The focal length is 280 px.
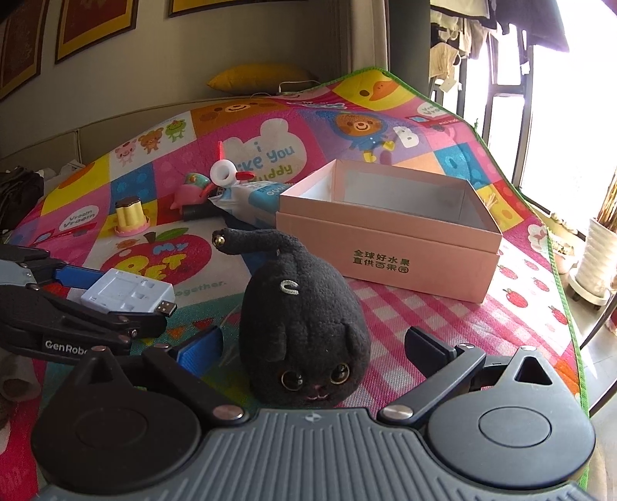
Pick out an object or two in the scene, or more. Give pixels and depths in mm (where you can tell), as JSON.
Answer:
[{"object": "black cat plush", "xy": [305, 324], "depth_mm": 123}, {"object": "plant pot", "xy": [596, 262]}, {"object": "open pink box", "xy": [390, 239], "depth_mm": 233}]

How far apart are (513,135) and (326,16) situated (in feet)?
7.180

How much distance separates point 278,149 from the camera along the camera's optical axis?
0.464 m

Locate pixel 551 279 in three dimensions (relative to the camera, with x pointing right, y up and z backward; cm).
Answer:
(33.5, -2.6, -29.9)

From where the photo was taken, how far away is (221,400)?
61 mm

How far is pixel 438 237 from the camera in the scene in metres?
0.216

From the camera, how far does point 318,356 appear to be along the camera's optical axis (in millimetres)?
115

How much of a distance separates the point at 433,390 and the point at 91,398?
8.8cm

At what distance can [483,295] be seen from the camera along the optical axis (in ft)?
0.729

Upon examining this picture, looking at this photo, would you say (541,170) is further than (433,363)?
Yes

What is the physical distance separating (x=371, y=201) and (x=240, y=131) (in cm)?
27.0

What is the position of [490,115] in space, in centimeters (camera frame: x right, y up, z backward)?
(195.1, 158.8, -240.8)

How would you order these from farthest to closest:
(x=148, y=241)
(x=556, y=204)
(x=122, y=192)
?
(x=556, y=204), (x=122, y=192), (x=148, y=241)

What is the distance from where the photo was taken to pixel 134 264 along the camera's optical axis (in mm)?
269

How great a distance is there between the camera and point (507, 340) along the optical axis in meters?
0.187

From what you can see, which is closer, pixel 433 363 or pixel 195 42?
pixel 433 363

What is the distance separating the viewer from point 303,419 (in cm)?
5.5

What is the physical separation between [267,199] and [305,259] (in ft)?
0.665
